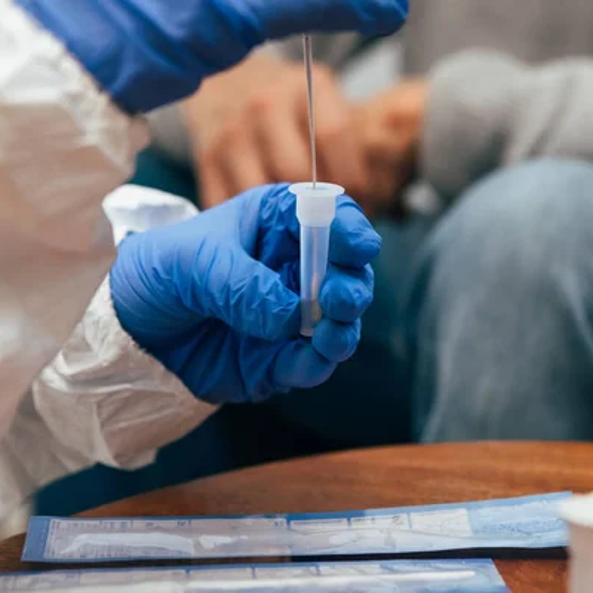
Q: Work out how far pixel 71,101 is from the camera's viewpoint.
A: around 45.7 centimetres
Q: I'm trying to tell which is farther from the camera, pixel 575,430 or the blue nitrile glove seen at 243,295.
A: pixel 575,430
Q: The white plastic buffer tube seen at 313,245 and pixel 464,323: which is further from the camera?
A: pixel 464,323
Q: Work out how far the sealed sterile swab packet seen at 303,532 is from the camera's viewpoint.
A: around 52.7 centimetres
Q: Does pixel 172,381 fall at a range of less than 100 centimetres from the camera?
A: yes
